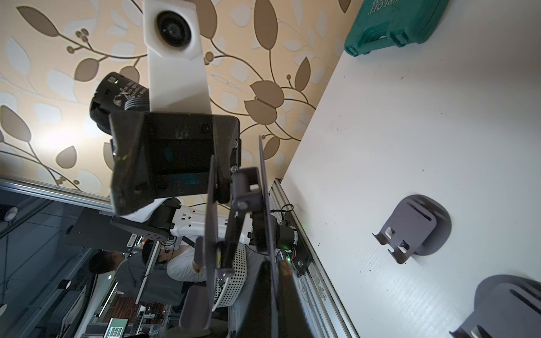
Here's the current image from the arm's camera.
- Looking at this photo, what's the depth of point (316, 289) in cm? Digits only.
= 44.6
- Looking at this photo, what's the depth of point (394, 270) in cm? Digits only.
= 30.9
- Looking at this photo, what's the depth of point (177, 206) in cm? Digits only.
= 49.5
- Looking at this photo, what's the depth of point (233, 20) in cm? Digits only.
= 61.9
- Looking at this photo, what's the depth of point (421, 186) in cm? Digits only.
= 31.0
